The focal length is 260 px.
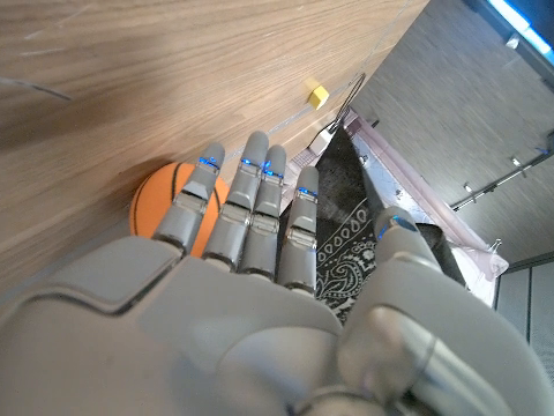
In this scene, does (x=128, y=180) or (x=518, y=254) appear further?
(x=518, y=254)

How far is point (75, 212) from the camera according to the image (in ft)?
0.73

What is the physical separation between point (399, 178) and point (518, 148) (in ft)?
4.05

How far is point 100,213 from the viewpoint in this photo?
0.832 ft

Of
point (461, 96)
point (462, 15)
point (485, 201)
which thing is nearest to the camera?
point (462, 15)

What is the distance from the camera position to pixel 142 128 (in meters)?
0.21

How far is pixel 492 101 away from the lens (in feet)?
5.51

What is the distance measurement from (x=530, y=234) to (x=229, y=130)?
8.115 ft

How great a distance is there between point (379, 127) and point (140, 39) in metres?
2.15

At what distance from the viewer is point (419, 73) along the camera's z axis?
1.79 metres

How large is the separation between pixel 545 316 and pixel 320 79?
2.17 meters

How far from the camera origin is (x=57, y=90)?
0.14m

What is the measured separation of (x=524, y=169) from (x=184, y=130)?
2273 millimetres

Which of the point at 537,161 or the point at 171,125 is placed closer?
the point at 171,125

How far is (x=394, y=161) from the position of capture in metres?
1.11

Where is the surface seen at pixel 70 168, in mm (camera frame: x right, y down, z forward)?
(-153, -27, 186)

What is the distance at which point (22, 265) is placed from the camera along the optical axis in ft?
0.71

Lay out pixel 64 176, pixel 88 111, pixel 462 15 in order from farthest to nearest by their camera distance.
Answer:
pixel 462 15 → pixel 64 176 → pixel 88 111

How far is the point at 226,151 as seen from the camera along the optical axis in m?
0.39

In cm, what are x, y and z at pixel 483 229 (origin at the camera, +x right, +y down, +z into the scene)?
(159.6, 15.7, 204.0)

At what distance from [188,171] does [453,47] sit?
2.02m

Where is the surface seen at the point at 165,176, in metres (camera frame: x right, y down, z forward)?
(-0.110, -0.029, 0.250)
